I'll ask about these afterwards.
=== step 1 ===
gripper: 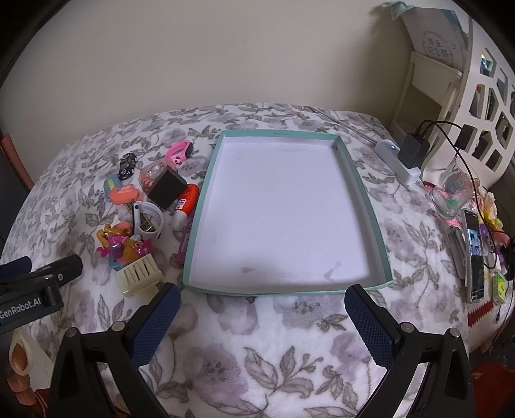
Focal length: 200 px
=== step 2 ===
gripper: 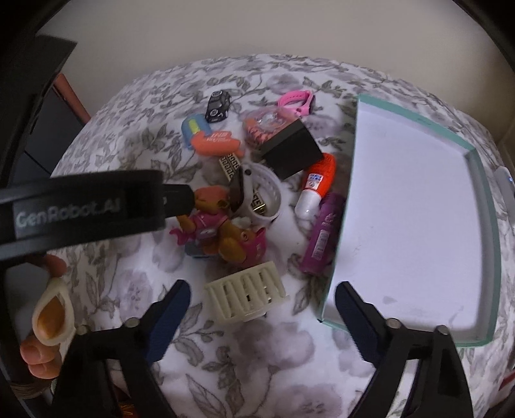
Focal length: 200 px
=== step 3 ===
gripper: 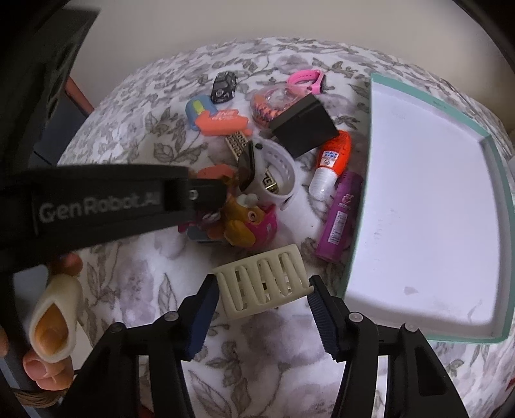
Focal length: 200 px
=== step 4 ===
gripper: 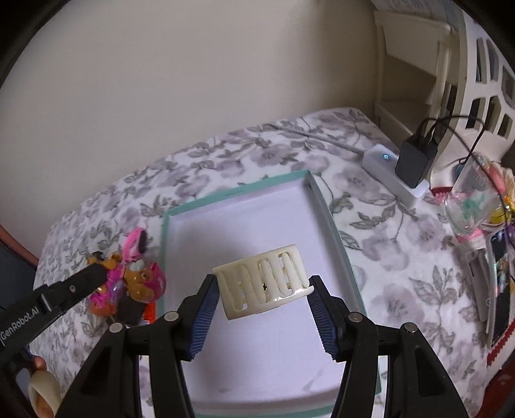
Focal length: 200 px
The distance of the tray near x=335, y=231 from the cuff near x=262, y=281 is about 14.9 cm.
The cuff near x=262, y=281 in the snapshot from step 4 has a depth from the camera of 10.3 cm.
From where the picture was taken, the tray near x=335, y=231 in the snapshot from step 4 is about 22.2 cm away.
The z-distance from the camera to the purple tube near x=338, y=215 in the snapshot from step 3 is 14.7 cm.
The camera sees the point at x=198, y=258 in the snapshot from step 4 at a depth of 26.6 cm.
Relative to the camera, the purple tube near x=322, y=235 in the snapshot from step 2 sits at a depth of 16.7 cm.
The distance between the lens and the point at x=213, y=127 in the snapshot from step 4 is 42.7 cm.
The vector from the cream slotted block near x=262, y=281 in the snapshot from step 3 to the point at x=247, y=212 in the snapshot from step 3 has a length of 4.9 cm.
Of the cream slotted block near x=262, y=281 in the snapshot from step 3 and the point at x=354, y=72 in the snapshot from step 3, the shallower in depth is the cream slotted block near x=262, y=281 in the snapshot from step 3.
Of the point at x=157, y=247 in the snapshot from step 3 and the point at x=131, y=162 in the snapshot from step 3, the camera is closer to the point at x=157, y=247 in the snapshot from step 3.
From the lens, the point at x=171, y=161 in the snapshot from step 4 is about 42.3 cm away.
